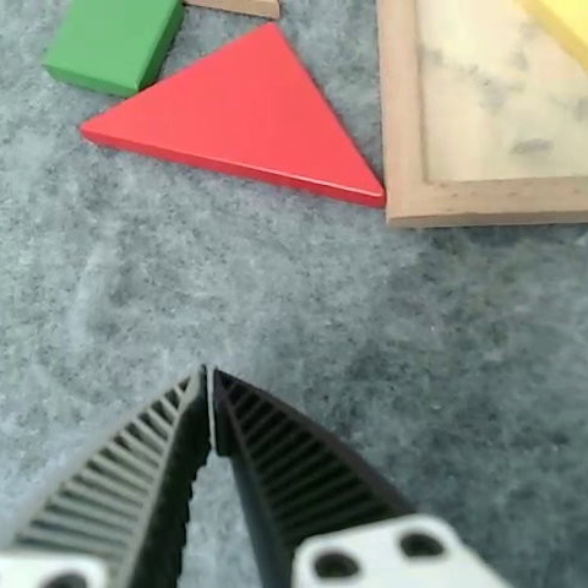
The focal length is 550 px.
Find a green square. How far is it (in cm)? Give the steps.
Pixel: (110, 45)
Endpoints: (49, 48), (168, 48)
Apparent size = 168 - 49 = 119 px
Actual size ≈ 3.7 cm
Distance = focal length * actual size / apparent size = 550 * 3.7 / 119 = 17.1 cm
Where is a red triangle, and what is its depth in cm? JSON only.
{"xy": [244, 113], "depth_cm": 16.0}
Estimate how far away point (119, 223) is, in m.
0.161
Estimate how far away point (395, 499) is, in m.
0.086
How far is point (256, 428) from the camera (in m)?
0.108
